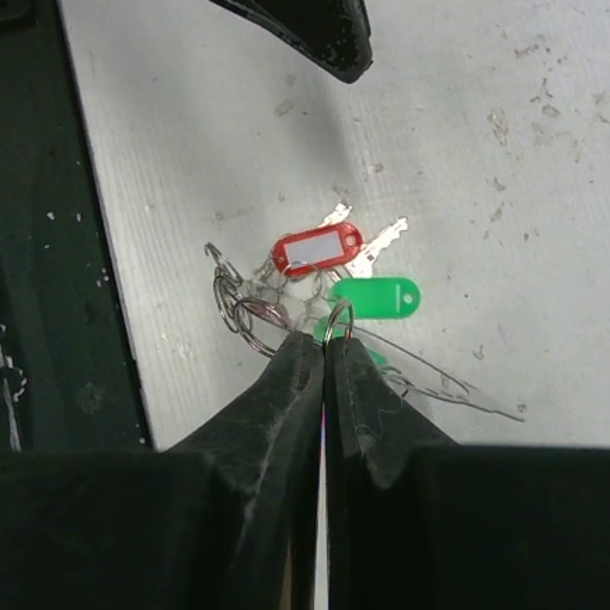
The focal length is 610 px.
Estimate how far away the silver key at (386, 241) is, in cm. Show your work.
Real size ≈ 4.4 cm
Edge pixels: (352, 276), (407, 221)
Size in the image = √((407 − 352)² + (276 − 221)²) = 78 px
Distance from the camera = focal length × real size / size in the image = 610 × 4.4 / 78 = 34.4 cm
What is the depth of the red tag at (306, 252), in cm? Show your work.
Real size ≈ 5.0 cm
Edge pixels: (272, 261), (360, 238)
Size in the image = √((360 − 272)² + (261 − 238)²) = 91 px
Distance from the camera = focal length × real size / size in the image = 610 × 5.0 / 91 = 33.5 cm
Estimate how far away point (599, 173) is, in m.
0.35
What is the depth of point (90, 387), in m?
0.32
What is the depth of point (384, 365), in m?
0.33
